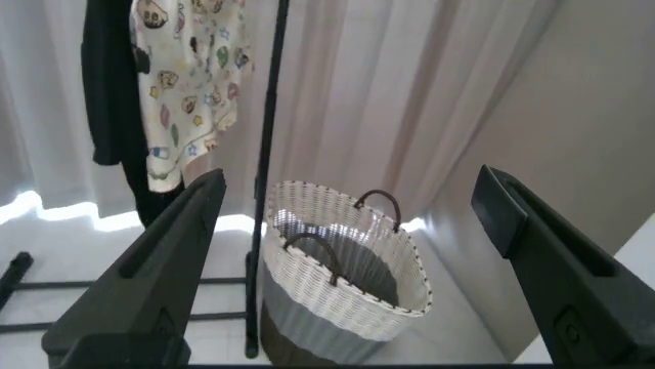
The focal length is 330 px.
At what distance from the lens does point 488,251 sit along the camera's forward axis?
135.1cm

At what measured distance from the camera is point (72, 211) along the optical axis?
121.1 centimetres

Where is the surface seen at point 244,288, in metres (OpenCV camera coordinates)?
(-0.294, 0.374, 1.180)

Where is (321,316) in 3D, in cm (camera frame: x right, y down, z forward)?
(-1.0, 31.6, 78.7)

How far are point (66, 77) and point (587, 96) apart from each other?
1.650m

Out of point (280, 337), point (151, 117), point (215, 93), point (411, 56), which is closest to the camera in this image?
point (151, 117)

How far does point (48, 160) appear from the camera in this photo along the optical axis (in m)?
1.121

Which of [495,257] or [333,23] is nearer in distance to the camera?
[333,23]

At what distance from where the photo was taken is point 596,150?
1.016 metres

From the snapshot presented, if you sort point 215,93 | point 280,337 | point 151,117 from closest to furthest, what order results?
point 151,117 < point 215,93 < point 280,337

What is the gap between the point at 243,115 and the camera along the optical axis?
3.717 ft

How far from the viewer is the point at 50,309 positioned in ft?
3.122

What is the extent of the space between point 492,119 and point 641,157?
22.42 inches

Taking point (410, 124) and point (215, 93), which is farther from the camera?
point (410, 124)

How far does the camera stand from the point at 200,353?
0.968 meters

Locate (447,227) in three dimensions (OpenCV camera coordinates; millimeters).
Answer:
(588, 207, 1593)

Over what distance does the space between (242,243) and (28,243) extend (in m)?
0.704

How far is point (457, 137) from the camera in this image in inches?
56.99

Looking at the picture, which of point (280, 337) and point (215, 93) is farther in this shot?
point (280, 337)

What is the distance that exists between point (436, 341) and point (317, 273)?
29.55 inches

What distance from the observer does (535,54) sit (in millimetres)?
1255

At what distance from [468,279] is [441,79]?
0.854 m

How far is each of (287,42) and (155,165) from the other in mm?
596
